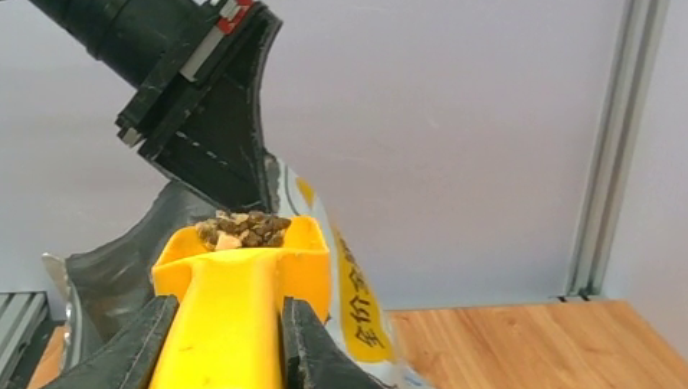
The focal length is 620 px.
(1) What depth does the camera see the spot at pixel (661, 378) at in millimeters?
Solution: 677 mm.
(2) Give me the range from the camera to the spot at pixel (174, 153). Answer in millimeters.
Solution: 328 mm.
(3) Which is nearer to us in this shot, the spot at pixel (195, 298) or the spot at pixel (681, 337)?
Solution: The spot at pixel (195, 298).
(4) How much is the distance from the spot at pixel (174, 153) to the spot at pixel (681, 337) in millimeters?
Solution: 619 mm.
